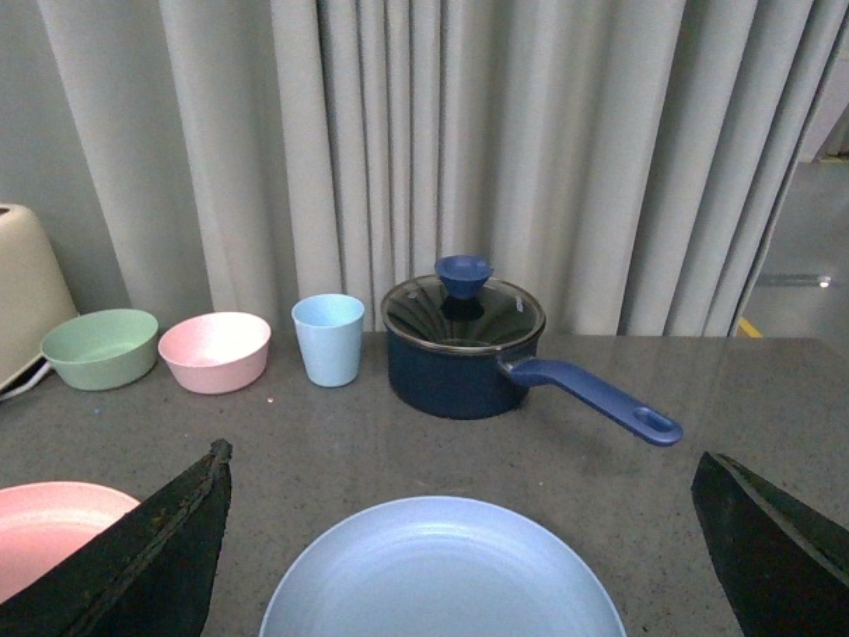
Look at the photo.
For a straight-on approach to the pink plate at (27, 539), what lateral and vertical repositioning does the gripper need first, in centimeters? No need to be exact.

29 to the left, 26 down

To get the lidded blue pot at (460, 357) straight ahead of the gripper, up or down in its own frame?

down

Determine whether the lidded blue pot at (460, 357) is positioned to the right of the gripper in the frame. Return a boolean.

True

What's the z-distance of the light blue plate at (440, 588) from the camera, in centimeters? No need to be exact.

38

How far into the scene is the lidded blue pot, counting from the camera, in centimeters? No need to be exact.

51

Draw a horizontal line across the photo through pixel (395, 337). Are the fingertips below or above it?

Below

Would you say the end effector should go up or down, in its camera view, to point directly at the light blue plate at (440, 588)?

down

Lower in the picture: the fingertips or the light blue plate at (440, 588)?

The light blue plate at (440, 588)

